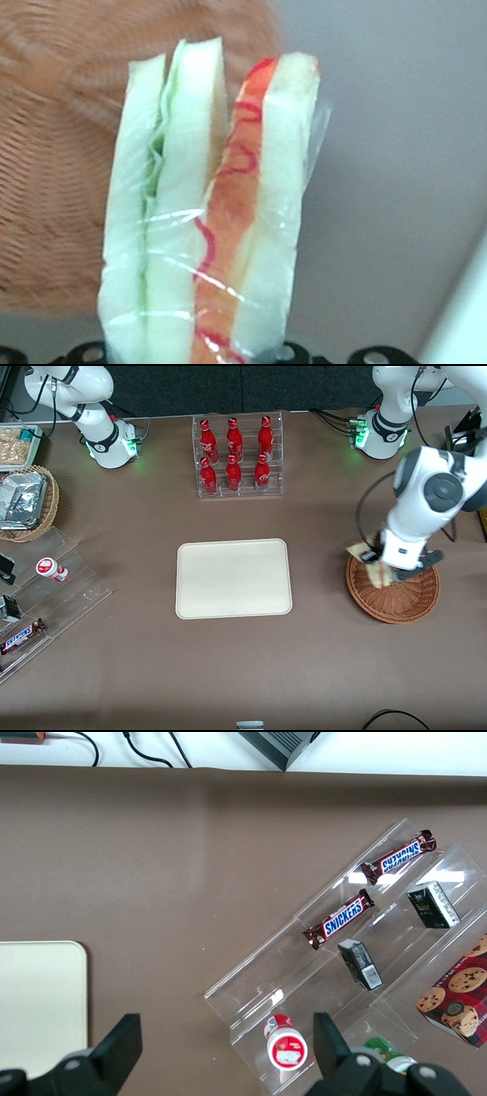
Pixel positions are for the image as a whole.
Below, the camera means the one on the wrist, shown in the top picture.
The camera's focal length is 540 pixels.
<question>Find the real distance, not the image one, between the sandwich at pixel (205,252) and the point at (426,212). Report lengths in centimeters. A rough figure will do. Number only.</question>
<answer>30</answer>
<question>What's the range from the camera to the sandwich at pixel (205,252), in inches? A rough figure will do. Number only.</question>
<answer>4</answer>
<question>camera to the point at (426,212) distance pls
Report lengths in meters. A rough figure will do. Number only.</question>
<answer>0.38</answer>
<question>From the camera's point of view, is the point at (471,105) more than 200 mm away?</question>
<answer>Yes.</answer>
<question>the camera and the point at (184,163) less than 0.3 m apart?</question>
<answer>Yes.</answer>
